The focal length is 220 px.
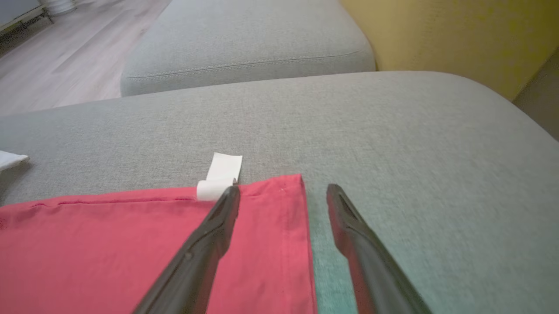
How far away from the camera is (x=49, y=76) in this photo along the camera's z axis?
1.227 m

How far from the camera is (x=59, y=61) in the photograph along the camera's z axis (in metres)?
1.349

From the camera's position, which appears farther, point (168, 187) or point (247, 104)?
point (247, 104)

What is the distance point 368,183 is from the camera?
0.174 meters

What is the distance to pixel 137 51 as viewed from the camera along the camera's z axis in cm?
45.4

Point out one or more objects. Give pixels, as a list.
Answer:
- white tag (220,174)

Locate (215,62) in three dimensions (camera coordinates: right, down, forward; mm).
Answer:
(-123, -216, 411)

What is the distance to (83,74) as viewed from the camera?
1195 mm

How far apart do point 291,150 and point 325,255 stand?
96mm

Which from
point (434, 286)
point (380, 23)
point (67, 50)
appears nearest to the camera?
point (434, 286)

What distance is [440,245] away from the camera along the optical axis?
0.469 feet

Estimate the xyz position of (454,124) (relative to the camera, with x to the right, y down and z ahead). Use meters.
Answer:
(0.182, -0.052, 0.219)

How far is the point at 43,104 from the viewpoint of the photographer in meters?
1.025

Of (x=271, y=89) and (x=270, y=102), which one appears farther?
(x=271, y=89)

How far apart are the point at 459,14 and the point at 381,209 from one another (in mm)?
378

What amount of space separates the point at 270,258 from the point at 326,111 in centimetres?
16.9

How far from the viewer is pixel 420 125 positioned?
21.8 centimetres

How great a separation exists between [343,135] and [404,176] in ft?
0.215
